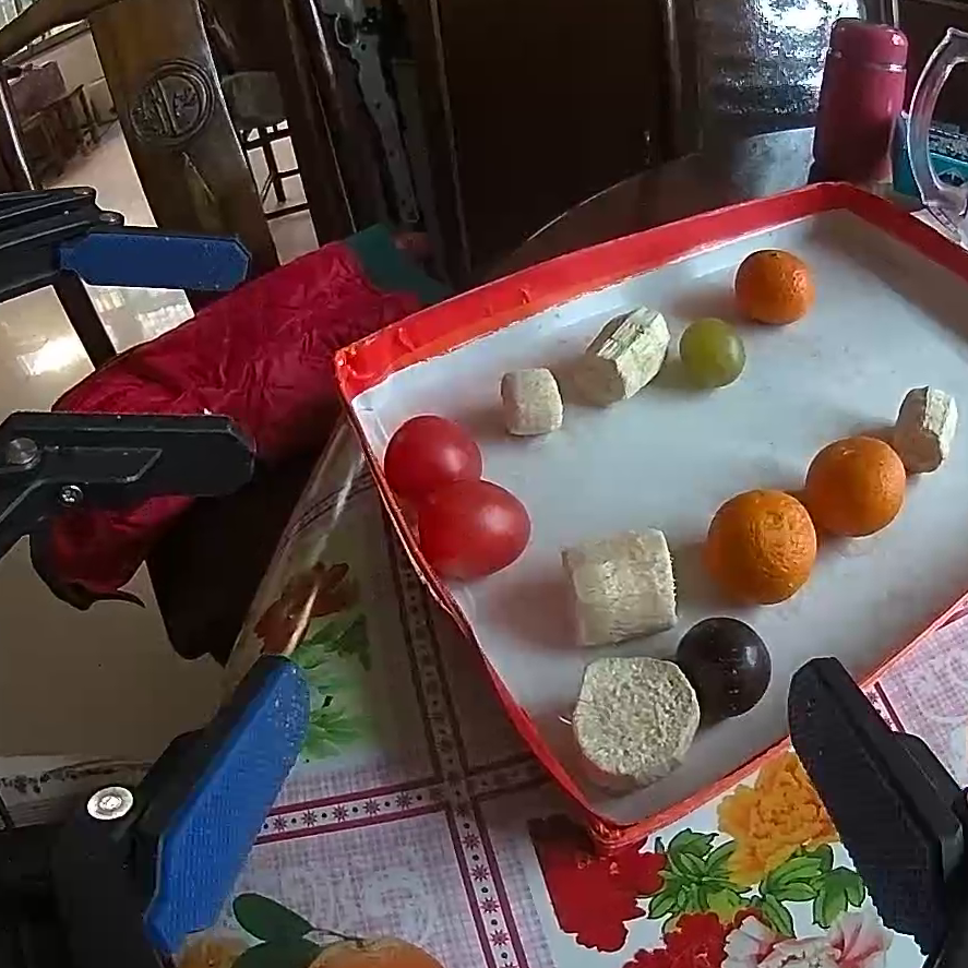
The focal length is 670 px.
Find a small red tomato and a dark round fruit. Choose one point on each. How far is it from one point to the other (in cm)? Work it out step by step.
Small red tomato: at (475, 527), depth ≈ 20.0 cm
Dark round fruit: at (724, 655), depth ≈ 16.8 cm
Offset across the image ≈ 7.5 cm
Depth offset = 20.0 − 16.8 = 3.2 cm
Total distance = √(offset across the image² + depth offset²) = √(7.5² + 3.2²) = 8.2 cm
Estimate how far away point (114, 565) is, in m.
0.53
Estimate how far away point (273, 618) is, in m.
0.22
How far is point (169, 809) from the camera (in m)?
0.07
